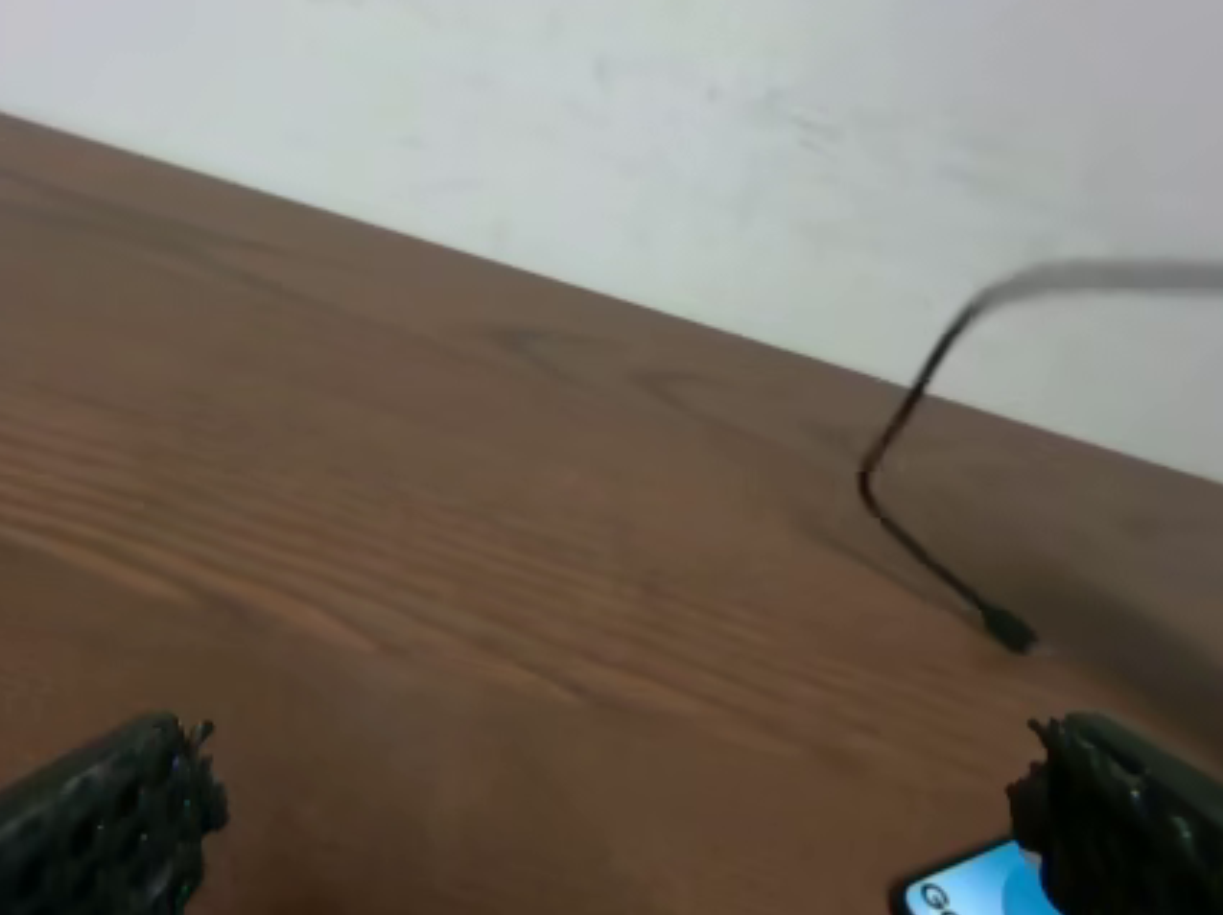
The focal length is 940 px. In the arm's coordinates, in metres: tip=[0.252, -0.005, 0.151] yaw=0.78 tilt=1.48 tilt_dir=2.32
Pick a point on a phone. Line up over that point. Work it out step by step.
Phone: at (971, 910)
Spot straight below the gripper: below the image
Error right in the image: about 0.166 m
Error up in the image: about 0.106 m
Image right, in the arm's axes = (cos(yaw), sin(yaw)) = (cos(0.78), sin(0.78)) = (0.711, 0.703)
Image up, in the arm's axes = (-sin(yaw), cos(yaw)) = (-0.703, 0.711)
Move = error right * image right + error up * image up = 0.166 * (0.711, 0.703) + 0.106 * (-0.703, 0.711) = (0.044, 0.192) m
Target = tip + move = (0.252, -0.005) + (0.044, 0.192) = (0.296, 0.187) m
Distance to move = sqrt(0.044^2 + 0.192^2) = 0.197 m
Lined up before moving (within 0.02 m)? 0.197 >= 0.02, so no
